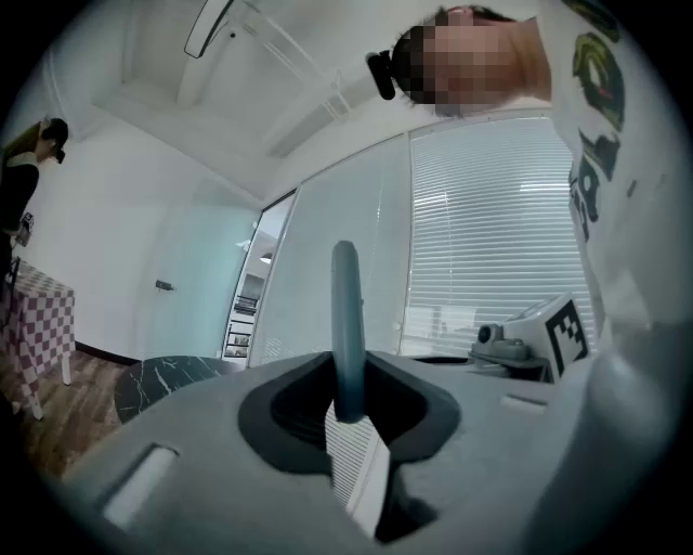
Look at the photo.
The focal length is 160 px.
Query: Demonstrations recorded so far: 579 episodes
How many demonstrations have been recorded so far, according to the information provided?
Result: 579 episodes
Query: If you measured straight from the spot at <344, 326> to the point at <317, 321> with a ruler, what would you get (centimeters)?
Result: 79.3
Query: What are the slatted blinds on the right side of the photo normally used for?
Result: Controlling light and providing privacy
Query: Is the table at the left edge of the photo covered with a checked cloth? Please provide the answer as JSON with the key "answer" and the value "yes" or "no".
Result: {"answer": "yes"}
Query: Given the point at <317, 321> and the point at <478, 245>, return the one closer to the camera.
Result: point at <478, 245>
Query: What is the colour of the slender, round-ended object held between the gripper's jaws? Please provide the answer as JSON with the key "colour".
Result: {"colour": "teal"}
